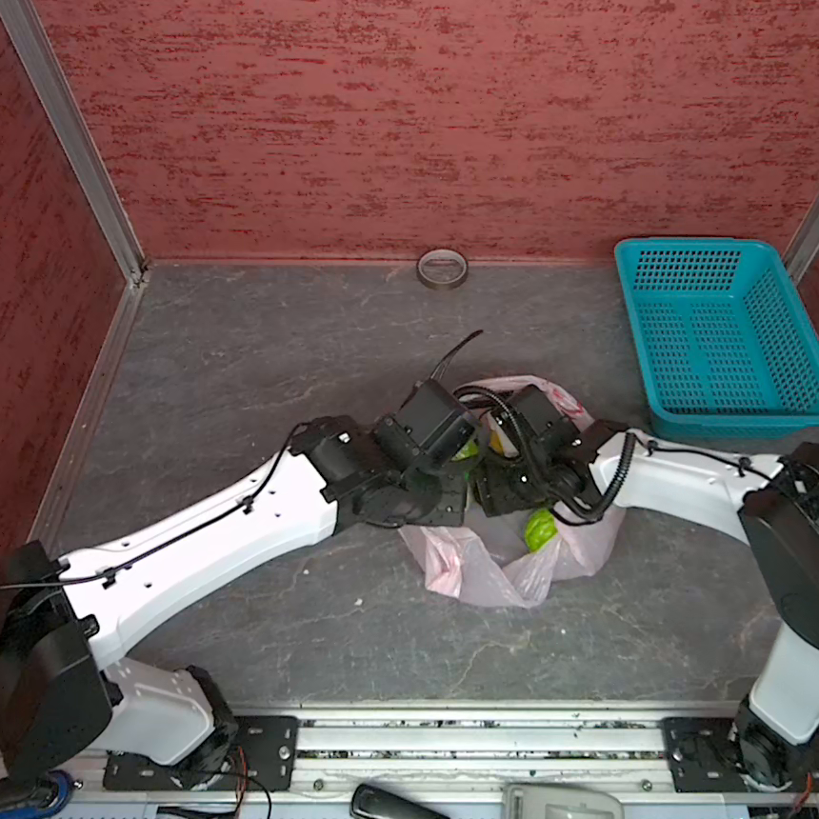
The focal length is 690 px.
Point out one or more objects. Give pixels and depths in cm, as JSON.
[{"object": "teal plastic basket", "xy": [728, 346], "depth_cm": 113.0}, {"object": "aluminium front rail", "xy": [399, 753], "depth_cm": 76.6}, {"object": "black remote stick", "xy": [370, 804], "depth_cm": 68.9}]
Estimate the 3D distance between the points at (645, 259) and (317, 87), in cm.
59.4
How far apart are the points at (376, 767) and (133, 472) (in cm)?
50.7
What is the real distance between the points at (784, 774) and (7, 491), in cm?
96.1
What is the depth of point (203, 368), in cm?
109.7
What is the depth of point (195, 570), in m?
0.458
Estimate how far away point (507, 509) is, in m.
0.834
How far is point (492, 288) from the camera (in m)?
1.212
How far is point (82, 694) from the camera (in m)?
0.419
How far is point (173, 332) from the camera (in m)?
1.139
